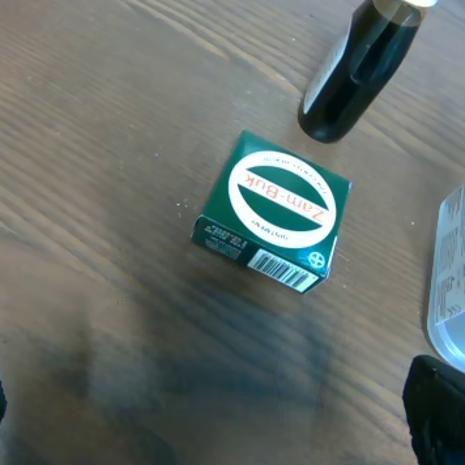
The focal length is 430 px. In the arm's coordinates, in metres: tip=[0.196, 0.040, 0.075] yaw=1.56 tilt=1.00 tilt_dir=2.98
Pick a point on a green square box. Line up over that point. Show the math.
Green square box: pixel (267, 224)
Spot straight below the gripper: (138, 422)
Offset right in the picture: about 0.050 m
Offset up in the picture: about 0.085 m
Picture right, in the arm's axes = (cos(yaw), sin(yaw)) = (cos(1.56), sin(1.56)) = (0.011, 1.000)
Picture up, in the arm's axes = (-sin(yaw), cos(yaw)) = (-1.000, 0.011)
Move = offset right * picture right + offset up * picture up = 0.050 * (0.011, 1.000) + 0.085 * (-1.000, 0.011) = (-0.084, 0.051) m
Goal = tip + move = (0.196, 0.040) + (-0.084, 0.051) = (0.112, 0.091) m
Length of the move = sqrt((-0.084)^2 + 0.051^2) = 0.098 m
Lined up already (within 0.02 m)? 0.098 >= 0.02, so no
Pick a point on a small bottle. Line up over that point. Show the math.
Small bottle: pixel (361, 65)
Spot straight below the gripper: (138, 422)
Offset right in the picture: about 0.095 m
Offset up in the picture: about 0.168 m
Picture right, in the arm's axes = (cos(yaw), sin(yaw)) = (cos(1.56), sin(1.56)) = (0.011, 1.000)
Picture up, in the arm's axes = (-sin(yaw), cos(yaw)) = (-1.000, 0.011)
Move = offset right * picture right + offset up * picture up = 0.095 * (0.011, 1.000) + 0.168 * (-1.000, 0.011) = (-0.167, 0.097) m
Goal = tip + move = (0.196, 0.040) + (-0.167, 0.097) = (0.029, 0.137) m
Length of the move = sqrt((-0.167)^2 + 0.097^2) = 0.193 m
Lined up already (within 0.02 m)? 0.193 >= 0.02, so no
